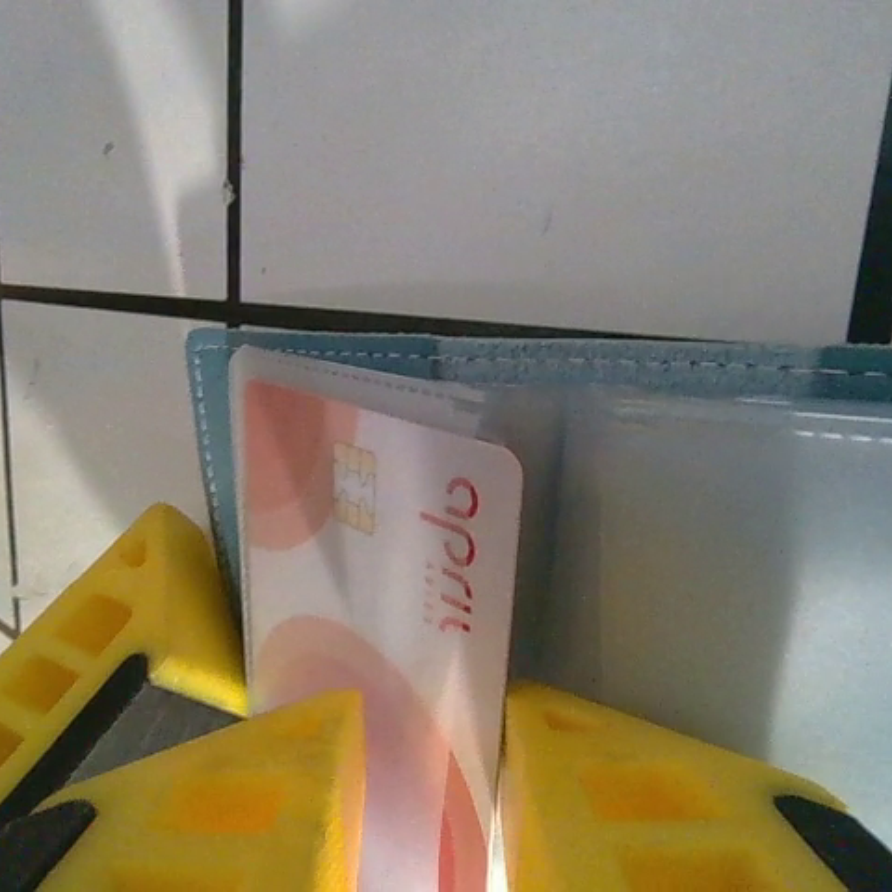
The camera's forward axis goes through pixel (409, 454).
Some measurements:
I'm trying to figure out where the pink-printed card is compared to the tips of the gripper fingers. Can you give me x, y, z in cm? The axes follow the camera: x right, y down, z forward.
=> -0.6, -2.6, -0.3
